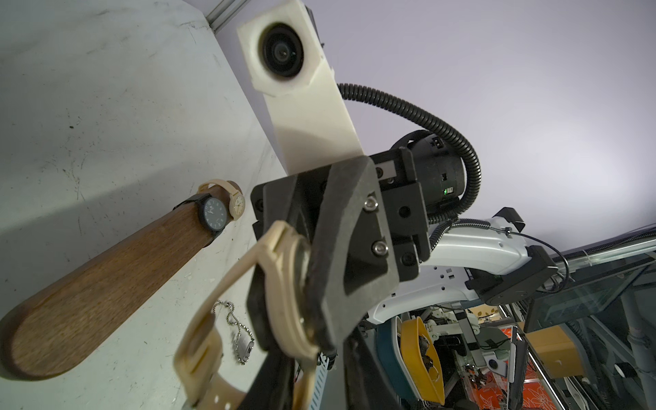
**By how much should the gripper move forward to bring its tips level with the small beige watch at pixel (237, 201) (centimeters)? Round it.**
Roughly 23 cm.

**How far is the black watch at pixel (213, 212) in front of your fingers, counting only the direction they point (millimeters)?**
Roughly 184 mm.

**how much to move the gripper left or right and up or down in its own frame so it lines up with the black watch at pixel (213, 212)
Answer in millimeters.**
Left by 134 mm, down by 50 mm.

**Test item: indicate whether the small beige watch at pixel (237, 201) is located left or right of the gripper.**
Left.

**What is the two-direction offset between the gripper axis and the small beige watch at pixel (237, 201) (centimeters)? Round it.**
Left by 12 cm, down by 6 cm.

